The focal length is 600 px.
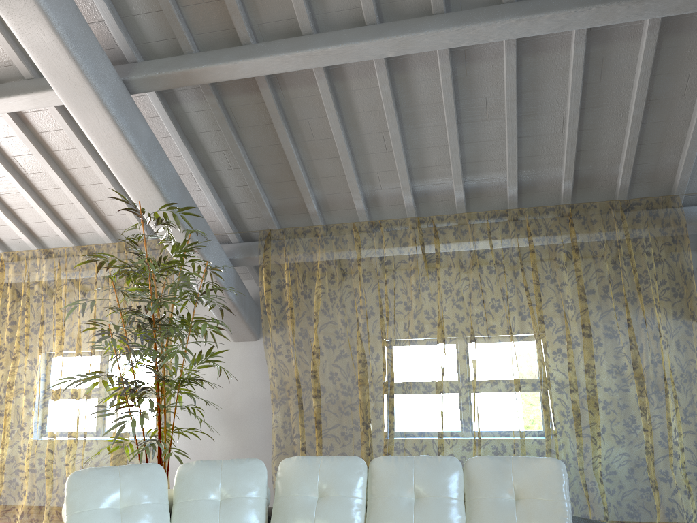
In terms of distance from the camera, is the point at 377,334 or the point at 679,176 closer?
the point at 679,176

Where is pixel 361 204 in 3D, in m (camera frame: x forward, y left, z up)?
(5.20, -0.11, 0.49)

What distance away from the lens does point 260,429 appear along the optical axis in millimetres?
6008

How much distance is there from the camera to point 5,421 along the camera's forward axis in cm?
1944

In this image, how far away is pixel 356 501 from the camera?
9.76 ft

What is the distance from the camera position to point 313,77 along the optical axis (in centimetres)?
430

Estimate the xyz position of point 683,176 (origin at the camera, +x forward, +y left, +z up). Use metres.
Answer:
(4.65, -2.58, 0.65)

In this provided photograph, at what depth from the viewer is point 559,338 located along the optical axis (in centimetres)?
1018

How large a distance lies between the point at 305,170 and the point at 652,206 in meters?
7.48

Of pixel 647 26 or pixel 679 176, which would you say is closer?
pixel 647 26

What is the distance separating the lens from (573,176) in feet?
15.6

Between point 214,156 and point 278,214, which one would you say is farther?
point 278,214

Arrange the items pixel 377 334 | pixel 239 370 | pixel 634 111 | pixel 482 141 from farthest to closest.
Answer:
pixel 377 334, pixel 239 370, pixel 482 141, pixel 634 111

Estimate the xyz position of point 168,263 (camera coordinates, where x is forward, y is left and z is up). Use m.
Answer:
(4.21, 1.26, -0.01)

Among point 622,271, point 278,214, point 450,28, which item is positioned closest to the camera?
point 450,28

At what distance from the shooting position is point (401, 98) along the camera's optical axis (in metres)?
4.37

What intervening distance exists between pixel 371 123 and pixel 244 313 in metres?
2.34

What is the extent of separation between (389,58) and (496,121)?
949 mm

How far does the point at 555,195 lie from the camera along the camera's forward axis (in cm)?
501

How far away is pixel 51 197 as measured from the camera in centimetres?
557

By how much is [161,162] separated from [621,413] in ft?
27.2

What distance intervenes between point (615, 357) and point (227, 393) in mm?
6668

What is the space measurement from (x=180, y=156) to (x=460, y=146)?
229cm
